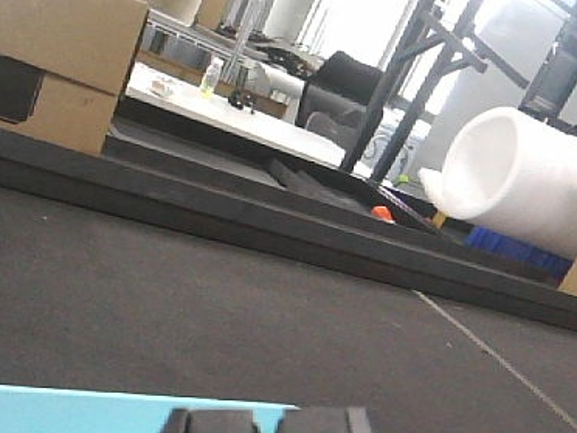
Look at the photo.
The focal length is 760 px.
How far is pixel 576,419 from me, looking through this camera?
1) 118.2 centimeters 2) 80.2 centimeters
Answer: 1)
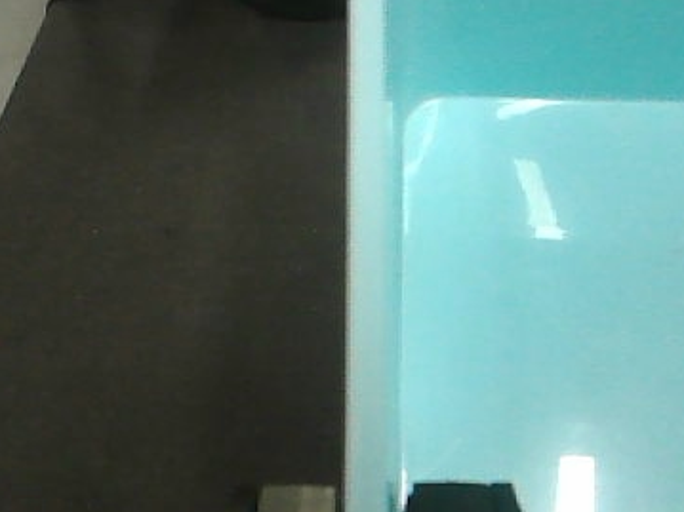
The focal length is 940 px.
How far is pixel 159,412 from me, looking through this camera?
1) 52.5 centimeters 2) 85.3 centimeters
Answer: 1)
